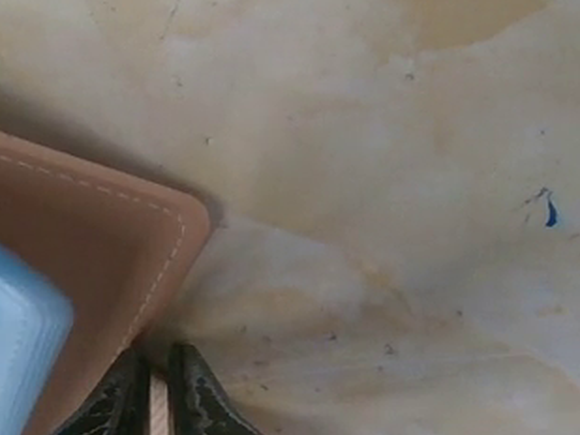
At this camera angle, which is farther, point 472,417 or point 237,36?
point 472,417

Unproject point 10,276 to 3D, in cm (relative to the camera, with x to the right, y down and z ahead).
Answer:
(-3.7, 0.8, 10.3)

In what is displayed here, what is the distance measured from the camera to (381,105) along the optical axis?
0.378ft

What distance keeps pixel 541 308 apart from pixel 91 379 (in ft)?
0.255

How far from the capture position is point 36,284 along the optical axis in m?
0.105

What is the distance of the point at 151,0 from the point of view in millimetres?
111

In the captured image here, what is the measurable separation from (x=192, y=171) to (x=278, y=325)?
3.2 centimetres

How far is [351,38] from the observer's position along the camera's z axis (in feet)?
0.362

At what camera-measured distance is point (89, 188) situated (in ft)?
0.411

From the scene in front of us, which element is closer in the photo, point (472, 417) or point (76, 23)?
point (76, 23)

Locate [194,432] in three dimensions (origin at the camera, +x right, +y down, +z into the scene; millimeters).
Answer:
(-12, 27, 100)

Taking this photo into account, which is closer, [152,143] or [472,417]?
[152,143]

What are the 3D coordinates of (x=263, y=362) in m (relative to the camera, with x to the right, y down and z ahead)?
(-0.005, 0.026, 0.145)

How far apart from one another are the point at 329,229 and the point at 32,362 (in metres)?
0.049

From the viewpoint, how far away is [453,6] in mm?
107

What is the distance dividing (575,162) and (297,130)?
1.49 inches

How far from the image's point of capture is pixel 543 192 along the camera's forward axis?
0.119 metres

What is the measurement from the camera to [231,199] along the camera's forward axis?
12.7 cm

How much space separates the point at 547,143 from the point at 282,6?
40 mm

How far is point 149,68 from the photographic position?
116 millimetres
